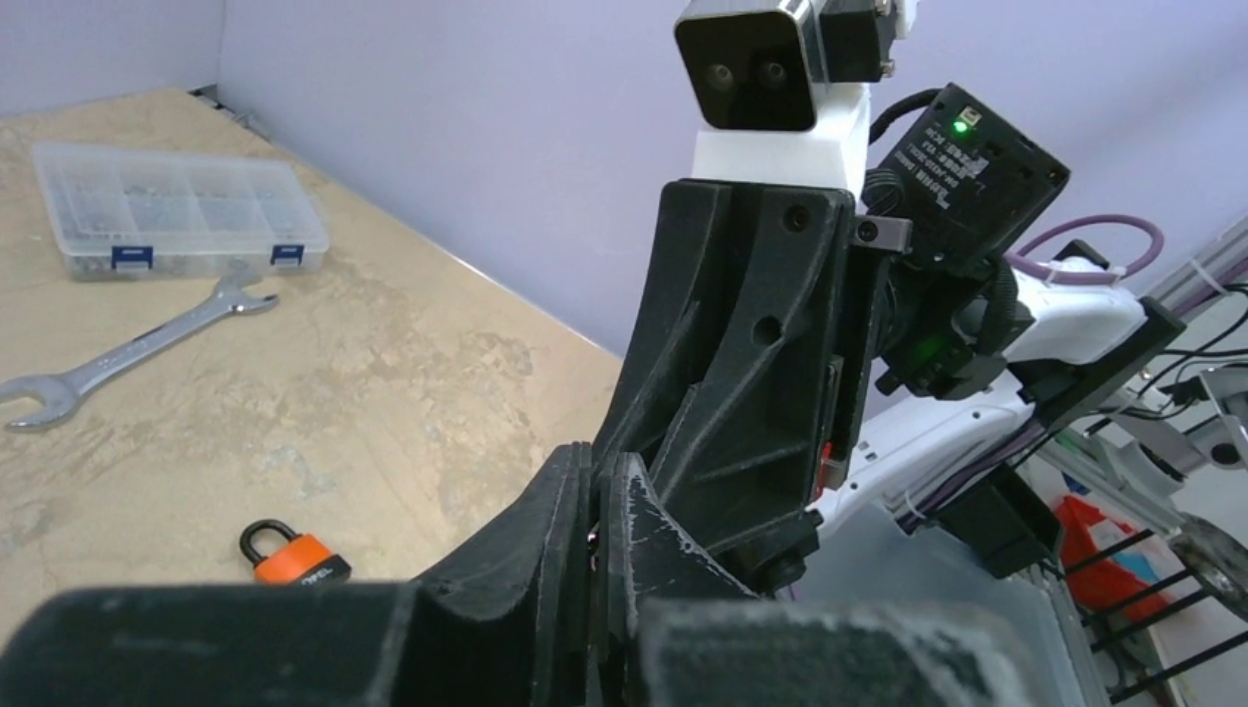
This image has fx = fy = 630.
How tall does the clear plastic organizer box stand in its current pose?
It stands 4.5 cm high.
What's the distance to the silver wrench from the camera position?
Close to 43.2 cm.
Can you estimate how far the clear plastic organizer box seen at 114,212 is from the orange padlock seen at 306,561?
Around 34.7 cm, point to point.
